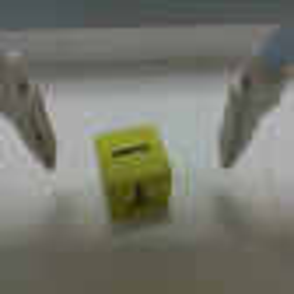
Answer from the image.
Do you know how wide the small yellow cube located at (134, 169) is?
3.2 centimetres
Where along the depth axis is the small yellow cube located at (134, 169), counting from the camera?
17.6 centimetres
